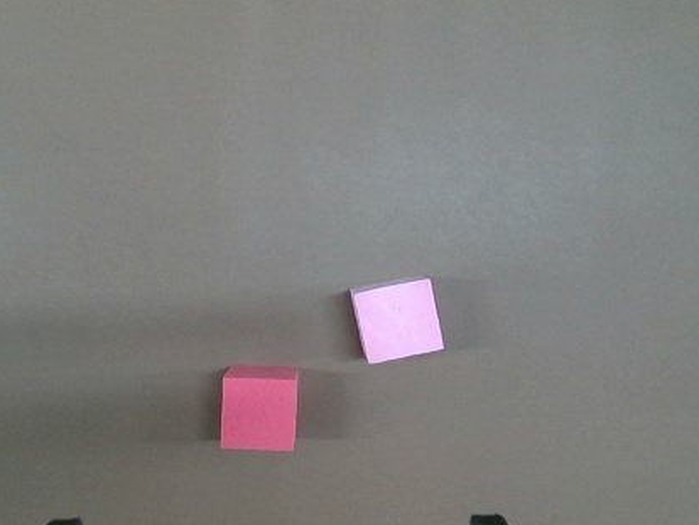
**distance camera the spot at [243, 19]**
Roughly 22.5 inches

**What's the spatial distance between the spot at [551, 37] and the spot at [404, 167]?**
Roughly 6.7 inches

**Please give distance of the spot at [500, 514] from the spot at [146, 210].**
Roughly 16.7 inches

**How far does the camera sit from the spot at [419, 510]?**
Roughly 23.4 inches

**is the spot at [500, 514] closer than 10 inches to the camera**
No

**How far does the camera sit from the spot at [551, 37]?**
Roughly 22.9 inches

